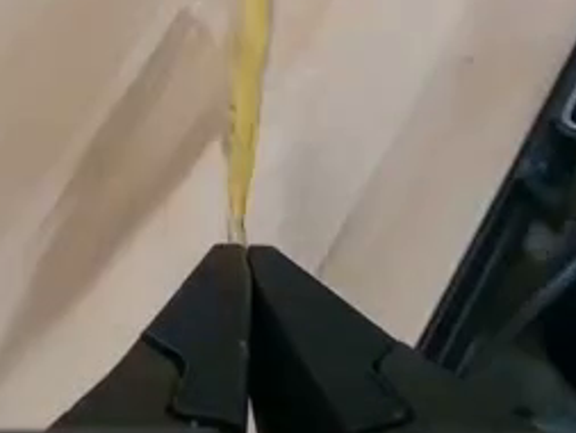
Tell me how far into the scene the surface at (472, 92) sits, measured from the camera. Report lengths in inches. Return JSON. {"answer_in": 10.0}
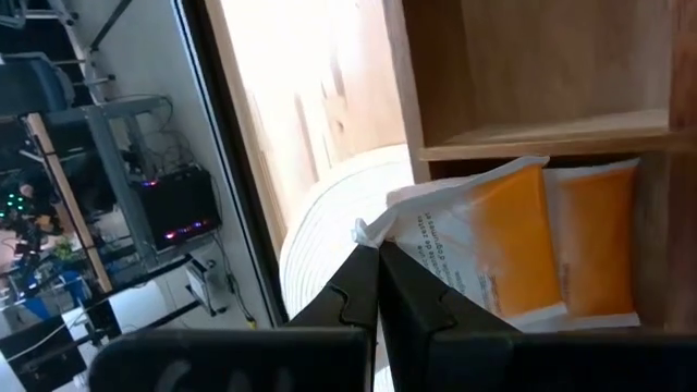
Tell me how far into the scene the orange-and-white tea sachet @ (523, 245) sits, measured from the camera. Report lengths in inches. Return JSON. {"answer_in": 4.1}
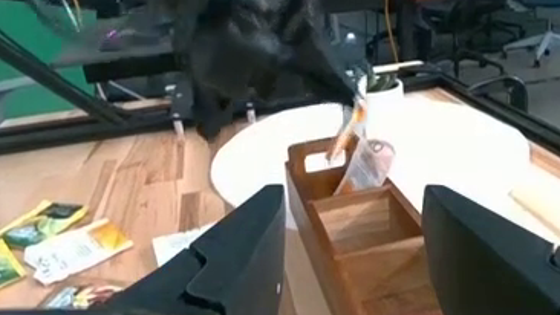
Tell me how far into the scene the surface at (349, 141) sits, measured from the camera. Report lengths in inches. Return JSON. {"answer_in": 17.4}
